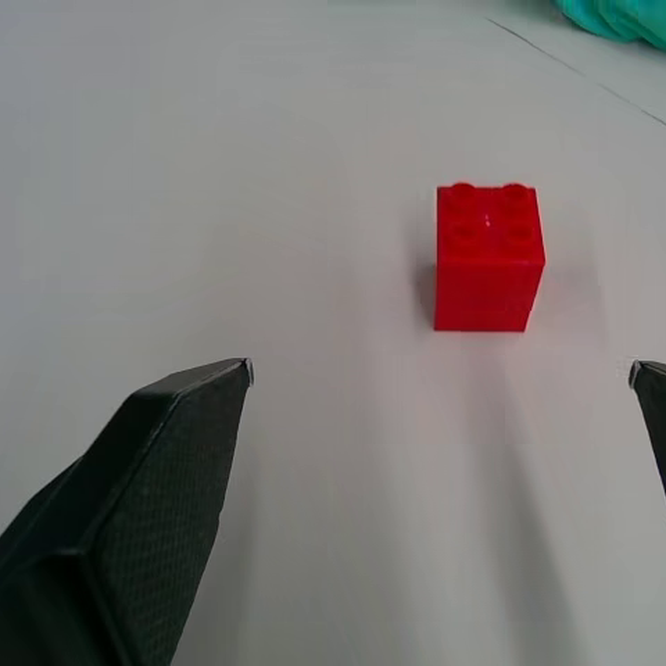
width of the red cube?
About 0.031 m.
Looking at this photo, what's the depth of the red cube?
About 0.157 m.
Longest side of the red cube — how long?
About 0.047 m.
